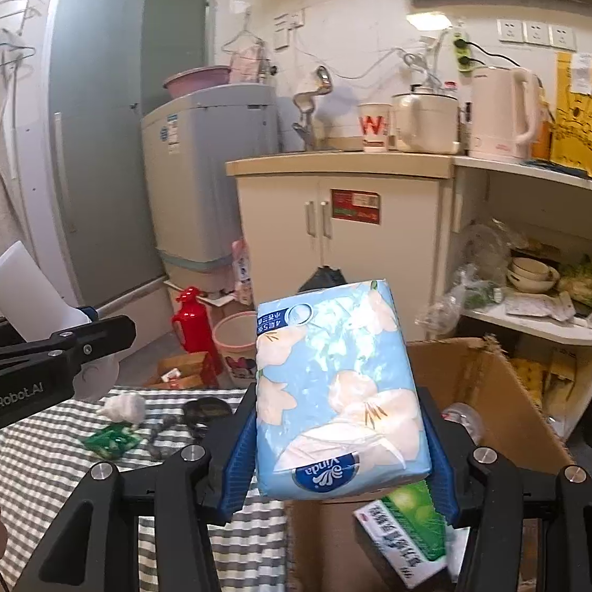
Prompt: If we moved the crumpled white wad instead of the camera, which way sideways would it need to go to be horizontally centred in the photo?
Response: right

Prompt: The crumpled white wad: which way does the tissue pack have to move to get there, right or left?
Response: left

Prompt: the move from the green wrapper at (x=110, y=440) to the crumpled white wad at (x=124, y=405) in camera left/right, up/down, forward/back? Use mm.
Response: 3 right, 40 up, 41 forward

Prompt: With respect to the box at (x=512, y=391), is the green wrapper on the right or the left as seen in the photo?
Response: left

